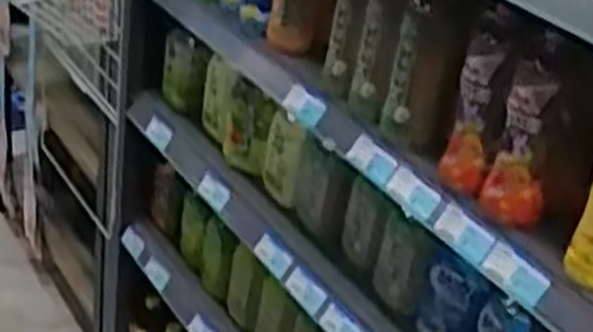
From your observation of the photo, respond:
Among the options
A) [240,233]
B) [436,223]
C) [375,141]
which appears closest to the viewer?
[436,223]

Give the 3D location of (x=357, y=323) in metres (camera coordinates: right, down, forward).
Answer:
(0.082, 0.210, 1.323)

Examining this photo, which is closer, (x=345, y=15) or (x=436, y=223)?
(x=436, y=223)

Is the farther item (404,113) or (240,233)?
(240,233)

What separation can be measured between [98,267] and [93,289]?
0.190ft

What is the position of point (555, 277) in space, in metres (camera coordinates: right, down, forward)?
(0.263, 0.114, 1.014)

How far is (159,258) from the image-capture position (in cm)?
193.0

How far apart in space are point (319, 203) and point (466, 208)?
46.1 centimetres

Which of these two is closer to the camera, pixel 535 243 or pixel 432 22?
pixel 535 243

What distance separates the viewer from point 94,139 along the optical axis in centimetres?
221.2

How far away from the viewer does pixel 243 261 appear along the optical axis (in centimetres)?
175.5

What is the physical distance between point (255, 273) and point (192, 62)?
0.42 metres

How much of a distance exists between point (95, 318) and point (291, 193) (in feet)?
3.32

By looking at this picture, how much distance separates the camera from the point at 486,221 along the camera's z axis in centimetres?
107.8

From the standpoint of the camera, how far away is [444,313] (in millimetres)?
1220

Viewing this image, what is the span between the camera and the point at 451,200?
114.4 centimetres

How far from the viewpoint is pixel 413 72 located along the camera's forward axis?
1.20 m

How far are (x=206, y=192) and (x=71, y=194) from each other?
0.94m

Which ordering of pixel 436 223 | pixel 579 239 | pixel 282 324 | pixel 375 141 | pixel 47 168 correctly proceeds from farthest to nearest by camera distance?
1. pixel 47 168
2. pixel 282 324
3. pixel 375 141
4. pixel 436 223
5. pixel 579 239

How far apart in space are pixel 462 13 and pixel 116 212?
5.085 feet

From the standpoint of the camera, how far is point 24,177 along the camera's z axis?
2623 mm

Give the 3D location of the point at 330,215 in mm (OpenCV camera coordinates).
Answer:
(53, 78, 1562)

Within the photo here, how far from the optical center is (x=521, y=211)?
1.04 meters
